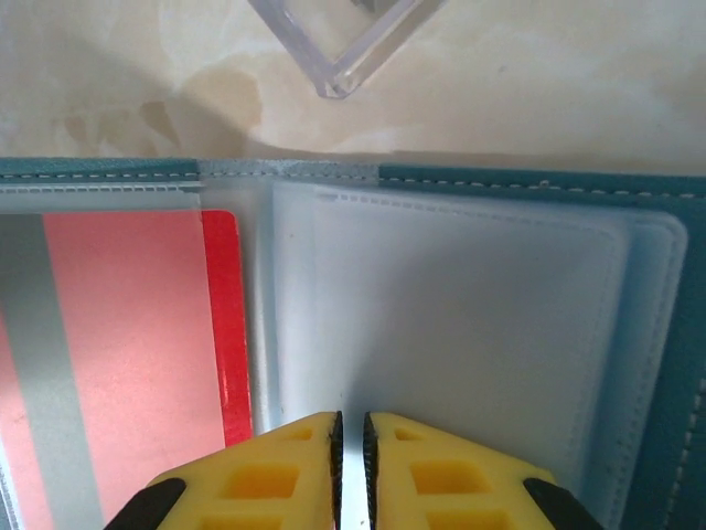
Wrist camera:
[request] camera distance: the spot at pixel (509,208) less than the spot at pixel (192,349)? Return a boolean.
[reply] true
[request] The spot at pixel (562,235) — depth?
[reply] roughly 0.069 m
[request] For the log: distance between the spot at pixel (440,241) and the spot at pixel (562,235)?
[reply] roughly 0.020 m
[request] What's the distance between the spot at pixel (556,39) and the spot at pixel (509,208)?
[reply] roughly 0.026 m
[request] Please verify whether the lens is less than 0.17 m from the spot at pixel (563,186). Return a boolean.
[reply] true
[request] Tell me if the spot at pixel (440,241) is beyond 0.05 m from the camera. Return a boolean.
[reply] true
